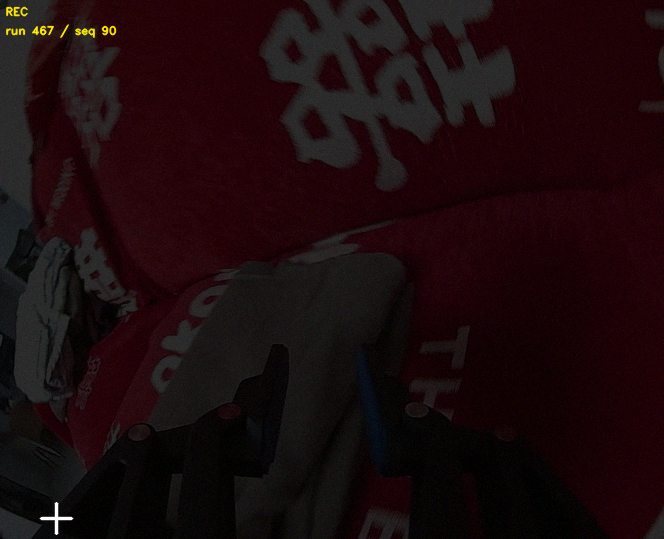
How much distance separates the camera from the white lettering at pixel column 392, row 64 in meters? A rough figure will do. 0.18 m
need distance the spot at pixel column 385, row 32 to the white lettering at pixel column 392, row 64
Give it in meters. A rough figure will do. 0.03 m
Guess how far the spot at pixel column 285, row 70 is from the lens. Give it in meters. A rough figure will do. 0.20 m
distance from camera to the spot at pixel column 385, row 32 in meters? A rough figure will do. 0.16 m
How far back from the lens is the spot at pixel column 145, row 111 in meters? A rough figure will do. 0.27 m
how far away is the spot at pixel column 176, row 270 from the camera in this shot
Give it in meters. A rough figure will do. 0.48 m
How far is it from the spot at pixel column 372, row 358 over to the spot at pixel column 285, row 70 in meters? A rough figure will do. 0.22 m
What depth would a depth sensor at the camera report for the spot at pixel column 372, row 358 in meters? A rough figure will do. 0.11 m
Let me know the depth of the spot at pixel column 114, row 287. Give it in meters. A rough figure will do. 0.66 m
